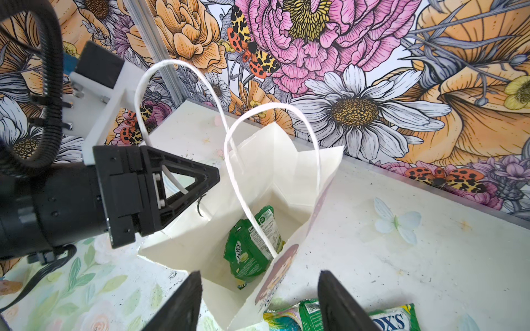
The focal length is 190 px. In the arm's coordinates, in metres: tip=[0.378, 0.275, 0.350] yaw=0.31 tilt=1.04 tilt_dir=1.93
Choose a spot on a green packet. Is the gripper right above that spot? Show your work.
Green packet: pixel (247, 254)
Spot straight below the gripper: (273, 295)
Offset right in the image: about -0.043 m
Offset up in the image: about 0.056 m
Image right, in the arm's axes = (cos(yaw), sin(yaw)) = (cos(0.31), sin(0.31)) = (0.952, 0.305)
Image up, in the arm's axes = (-sin(yaw), cos(yaw)) = (-0.305, 0.952)
Move = offset right * image right + offset up * image up = -0.043 * (0.952, 0.305) + 0.056 * (-0.305, 0.952) = (-0.058, 0.040) m
Target = tip + move = (0.378, 0.275) + (-0.058, 0.040) = (0.320, 0.315) m
Length of the move = sqrt((-0.058)^2 + 0.040^2) = 0.070 m
Lined up (within 0.02 m)? 0.070 >= 0.02, so no
